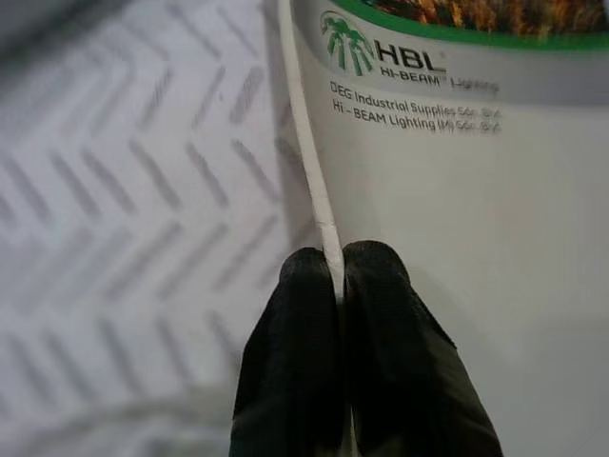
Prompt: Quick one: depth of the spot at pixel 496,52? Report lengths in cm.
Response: 15.8

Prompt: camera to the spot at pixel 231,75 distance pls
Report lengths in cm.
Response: 15.4

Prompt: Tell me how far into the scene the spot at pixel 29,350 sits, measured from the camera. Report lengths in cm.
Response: 13.1

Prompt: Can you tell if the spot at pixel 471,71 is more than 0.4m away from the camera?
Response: No.

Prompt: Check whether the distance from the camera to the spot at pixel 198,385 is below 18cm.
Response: Yes.

